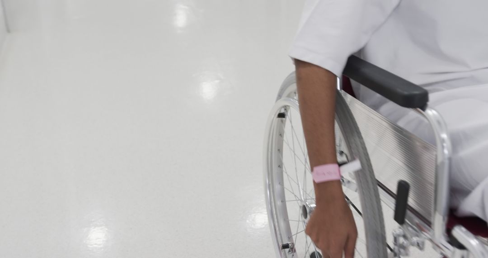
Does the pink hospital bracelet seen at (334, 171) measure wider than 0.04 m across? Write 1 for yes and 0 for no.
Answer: 0
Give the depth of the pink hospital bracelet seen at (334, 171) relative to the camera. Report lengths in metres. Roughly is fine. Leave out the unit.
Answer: 1.4
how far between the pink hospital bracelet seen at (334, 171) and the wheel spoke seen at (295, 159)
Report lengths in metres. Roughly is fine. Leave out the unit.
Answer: 0.6
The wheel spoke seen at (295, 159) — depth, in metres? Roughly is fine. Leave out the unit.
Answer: 2.0
